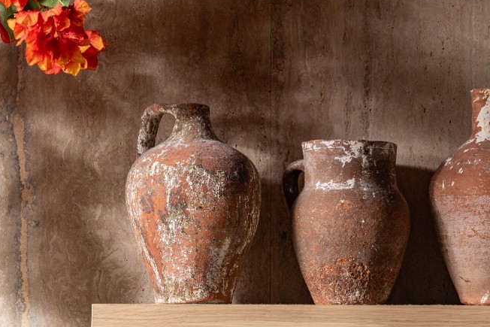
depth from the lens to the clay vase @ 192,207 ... 1.5 m
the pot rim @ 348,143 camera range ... 1.5 m
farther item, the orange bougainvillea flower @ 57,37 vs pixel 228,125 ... pixel 228,125
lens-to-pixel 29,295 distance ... 1.7 m
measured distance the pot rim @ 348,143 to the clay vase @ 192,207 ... 0.2 m
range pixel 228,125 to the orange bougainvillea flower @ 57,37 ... 0.3 m
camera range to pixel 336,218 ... 1.5 m
